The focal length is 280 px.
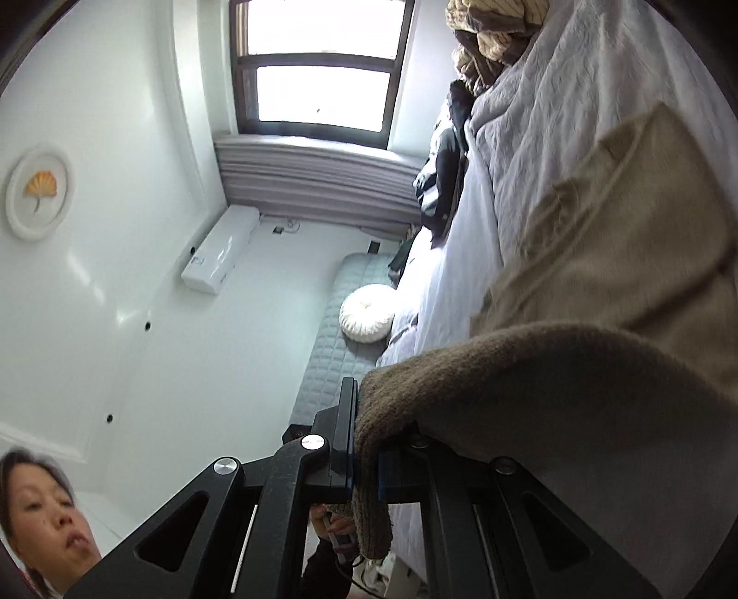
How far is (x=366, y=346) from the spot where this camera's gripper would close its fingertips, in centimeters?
148.3

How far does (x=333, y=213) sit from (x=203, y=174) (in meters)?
1.213

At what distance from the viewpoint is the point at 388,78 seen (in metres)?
1.488

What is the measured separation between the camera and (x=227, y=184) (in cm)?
226.8

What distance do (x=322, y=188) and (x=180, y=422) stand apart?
81.19 inches

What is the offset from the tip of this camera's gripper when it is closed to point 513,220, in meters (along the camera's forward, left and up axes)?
(0.269, -0.243, 0.188)

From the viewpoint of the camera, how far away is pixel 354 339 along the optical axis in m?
1.601

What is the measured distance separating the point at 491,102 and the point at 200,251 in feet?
7.434

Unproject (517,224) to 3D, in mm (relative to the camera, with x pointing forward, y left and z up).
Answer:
(360, -228, 131)

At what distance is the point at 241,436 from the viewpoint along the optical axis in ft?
4.983

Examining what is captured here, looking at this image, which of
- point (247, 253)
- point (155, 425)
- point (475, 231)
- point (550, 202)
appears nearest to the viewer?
point (550, 202)

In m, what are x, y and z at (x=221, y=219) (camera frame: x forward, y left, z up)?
(2.288, 1.298, 0.872)

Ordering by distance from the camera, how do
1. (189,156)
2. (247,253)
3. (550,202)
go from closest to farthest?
(550,202), (189,156), (247,253)

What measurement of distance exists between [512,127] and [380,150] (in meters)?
1.692

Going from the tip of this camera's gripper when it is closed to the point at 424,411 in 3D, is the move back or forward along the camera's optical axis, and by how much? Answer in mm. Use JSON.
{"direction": "back", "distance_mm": 52}

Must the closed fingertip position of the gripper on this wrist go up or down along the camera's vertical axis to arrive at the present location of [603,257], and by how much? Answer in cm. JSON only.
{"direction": "up", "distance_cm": 8.7}

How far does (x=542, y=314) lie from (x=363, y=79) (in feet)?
6.955

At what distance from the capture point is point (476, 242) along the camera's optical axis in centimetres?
56.7

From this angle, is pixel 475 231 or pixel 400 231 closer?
pixel 475 231

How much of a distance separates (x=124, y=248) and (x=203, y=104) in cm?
127.0

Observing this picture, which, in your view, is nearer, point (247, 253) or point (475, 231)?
point (475, 231)

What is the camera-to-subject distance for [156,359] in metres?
1.667

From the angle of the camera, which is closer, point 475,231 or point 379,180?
point 475,231

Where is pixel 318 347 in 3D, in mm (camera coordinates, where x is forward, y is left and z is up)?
(1667, 262, -197)

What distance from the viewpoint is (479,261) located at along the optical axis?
1.740 feet

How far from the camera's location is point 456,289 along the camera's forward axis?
618 mm

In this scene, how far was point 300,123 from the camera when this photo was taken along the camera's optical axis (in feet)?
6.316
